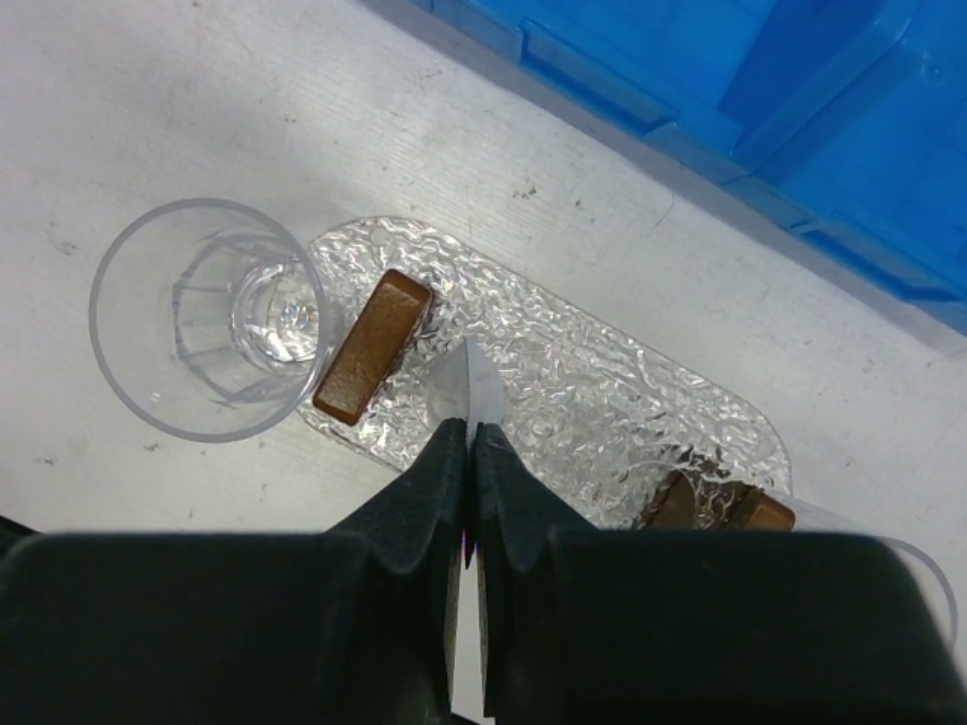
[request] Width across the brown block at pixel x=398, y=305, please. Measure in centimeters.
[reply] I'd say 2.0 cm.
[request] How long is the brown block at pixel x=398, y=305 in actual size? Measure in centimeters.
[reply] Roughly 5.8 cm at its longest.
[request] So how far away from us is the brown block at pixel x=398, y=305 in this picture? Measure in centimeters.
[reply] The camera is 21.7 cm from the brown block at pixel x=398, y=305.
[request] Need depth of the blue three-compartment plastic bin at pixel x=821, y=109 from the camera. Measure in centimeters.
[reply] The camera is 21.3 cm from the blue three-compartment plastic bin at pixel x=821, y=109.
